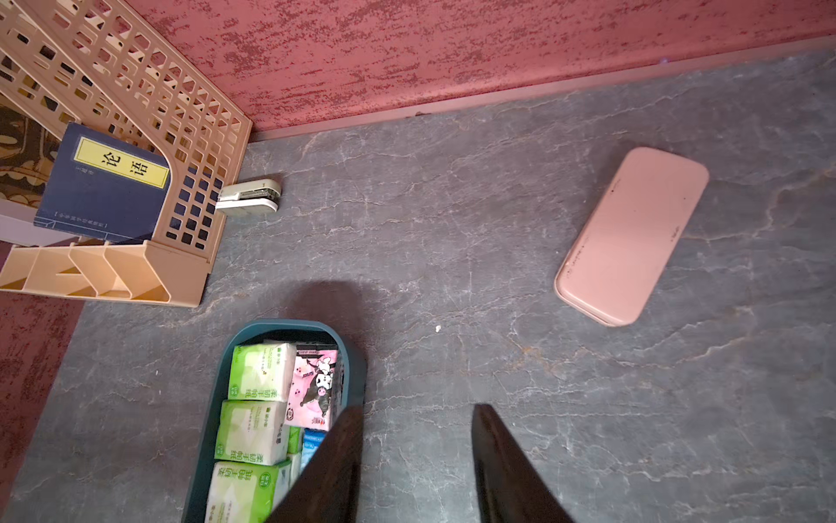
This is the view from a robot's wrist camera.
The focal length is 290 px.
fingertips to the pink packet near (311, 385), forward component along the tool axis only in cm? 14.1 centimeters
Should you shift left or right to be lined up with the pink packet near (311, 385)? left
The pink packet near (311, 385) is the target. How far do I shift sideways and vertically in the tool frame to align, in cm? 10.1 centimeters to the left, then 14.7 centimeters down
